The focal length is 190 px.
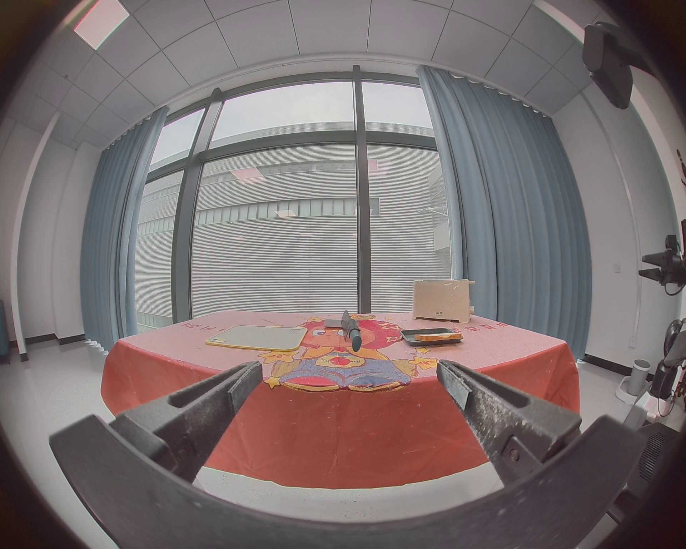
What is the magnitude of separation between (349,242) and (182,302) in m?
1.403

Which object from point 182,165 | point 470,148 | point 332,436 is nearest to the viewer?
point 332,436

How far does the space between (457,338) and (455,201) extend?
3.305 feet

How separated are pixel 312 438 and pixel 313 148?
5.328 feet

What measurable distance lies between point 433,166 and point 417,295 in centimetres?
112.7

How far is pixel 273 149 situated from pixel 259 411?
165.7 centimetres

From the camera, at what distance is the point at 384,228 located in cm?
124.8

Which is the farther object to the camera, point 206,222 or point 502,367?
point 206,222

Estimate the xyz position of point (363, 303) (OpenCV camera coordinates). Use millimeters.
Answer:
(139, 195, 1190)

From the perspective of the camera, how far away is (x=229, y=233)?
4.266 ft

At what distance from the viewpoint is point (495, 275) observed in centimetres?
93.9

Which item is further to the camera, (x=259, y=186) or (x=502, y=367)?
(x=259, y=186)

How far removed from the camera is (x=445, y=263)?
122.6cm

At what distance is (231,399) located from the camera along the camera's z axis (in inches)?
2.49

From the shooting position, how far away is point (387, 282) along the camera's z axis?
1242mm

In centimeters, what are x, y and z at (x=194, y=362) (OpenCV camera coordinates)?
(-30.3, 18.3, 29.9)

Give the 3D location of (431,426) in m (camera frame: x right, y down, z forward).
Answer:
(0.166, 0.283, 0.265)

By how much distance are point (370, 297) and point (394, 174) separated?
0.901 metres

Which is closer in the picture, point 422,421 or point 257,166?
point 422,421

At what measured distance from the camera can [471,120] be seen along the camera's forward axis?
103.8 centimetres

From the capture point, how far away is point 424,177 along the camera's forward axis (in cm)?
124.0

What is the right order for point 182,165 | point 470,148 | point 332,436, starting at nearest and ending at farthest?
point 332,436, point 470,148, point 182,165

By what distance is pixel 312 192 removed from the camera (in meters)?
1.271
